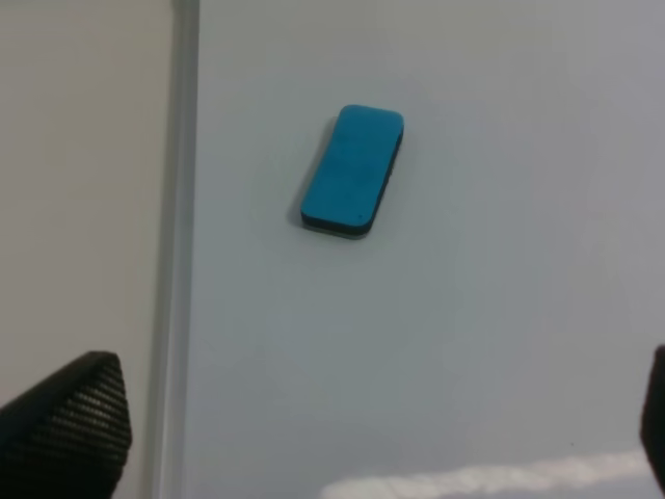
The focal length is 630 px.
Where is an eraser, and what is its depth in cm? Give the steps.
Position in the image: (353, 171)
Edges: (320, 158), (387, 182)
Apparent size = sqrt((387 - 320)^2 + (182 - 158)^2) = 71 px
True size ≈ 4.7 cm
Distance from the camera = focal length * true size / apparent size = 630 * 4.7 / 71 = 41.7 cm
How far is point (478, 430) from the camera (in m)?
0.328
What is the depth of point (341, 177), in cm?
40.5
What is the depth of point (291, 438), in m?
0.331
